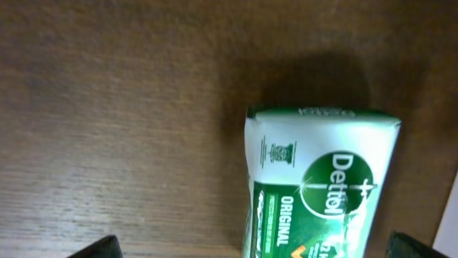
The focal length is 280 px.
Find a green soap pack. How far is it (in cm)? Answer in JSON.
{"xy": [320, 148], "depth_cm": 9.7}
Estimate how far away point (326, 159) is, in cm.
9.9
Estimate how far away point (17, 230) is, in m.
0.144
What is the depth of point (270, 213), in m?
0.106
